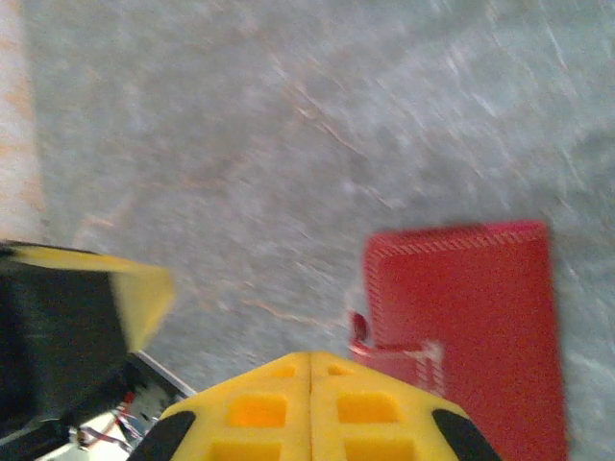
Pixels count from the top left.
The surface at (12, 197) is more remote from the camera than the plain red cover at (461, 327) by 41.4 centimeters.
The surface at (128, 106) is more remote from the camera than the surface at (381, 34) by 15.2 centimeters.
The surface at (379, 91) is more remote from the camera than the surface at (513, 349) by 4.6 centimeters.
